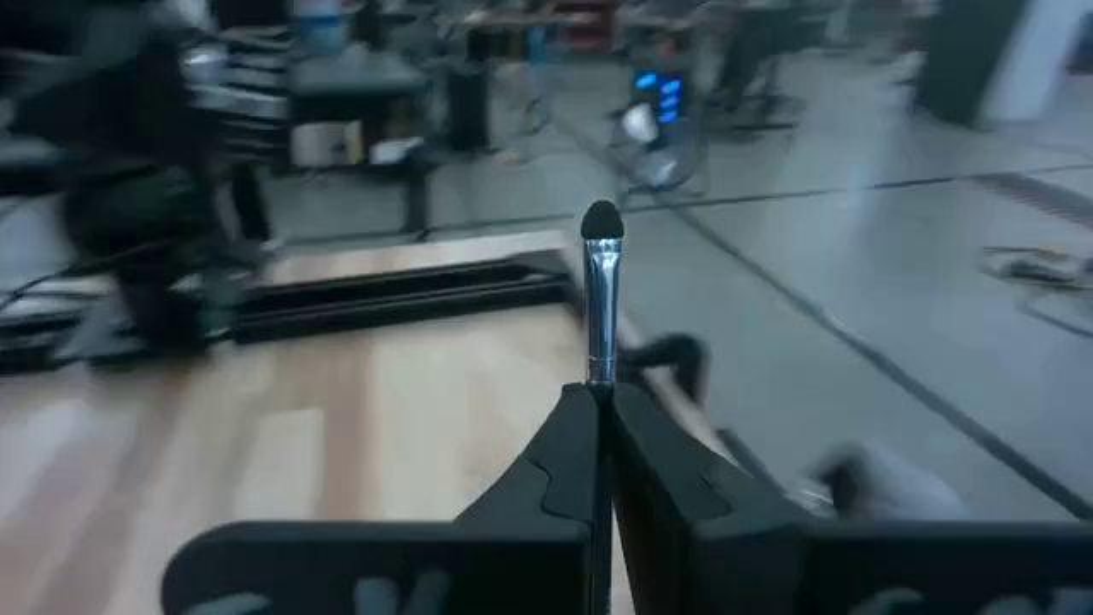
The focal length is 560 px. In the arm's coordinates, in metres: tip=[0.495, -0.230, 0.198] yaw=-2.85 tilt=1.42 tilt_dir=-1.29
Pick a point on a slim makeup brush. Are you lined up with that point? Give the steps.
Slim makeup brush: at (600, 308)
Spot straight below the gripper: (601, 404)
Gap right in the picture ≈ -0.003 m
Gap up in the picture ≈ 0.000 m
Picture right, in the arm's axes = (cos(yaw), sin(yaw)) = (cos(-2.85), sin(-2.85)) = (-0.958, -0.287)
Picture up, in the arm's axes = (-sin(yaw), cos(yaw)) = (0.287, -0.958)
Move = gap right * picture right + gap up * picture up = -0.003 * (-0.958, -0.287) + 0.000 * (0.287, -0.958) = (0.003, 0.001) m
Goal = tip + move = (0.495, -0.230) + (0.003, 0.001) = (0.498, -0.229) m
Length of the move = sqrt(0.003^2 + 0.001^2) = 0.003 m
Lined up (within 0.02 m)? 0.003 < 0.02, so yes
